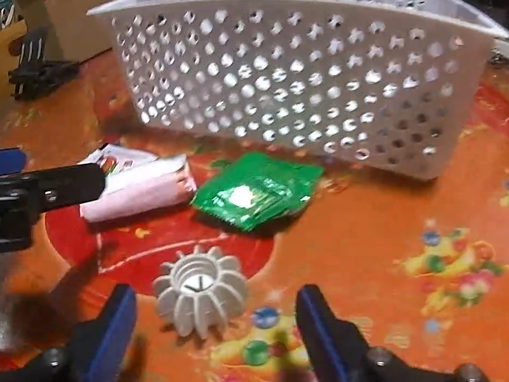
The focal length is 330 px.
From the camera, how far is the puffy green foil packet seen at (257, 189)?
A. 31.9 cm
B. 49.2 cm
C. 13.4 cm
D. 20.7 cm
D.
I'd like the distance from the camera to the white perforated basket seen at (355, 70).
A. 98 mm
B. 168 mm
B.
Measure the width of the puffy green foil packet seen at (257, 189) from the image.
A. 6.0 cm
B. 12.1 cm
A.
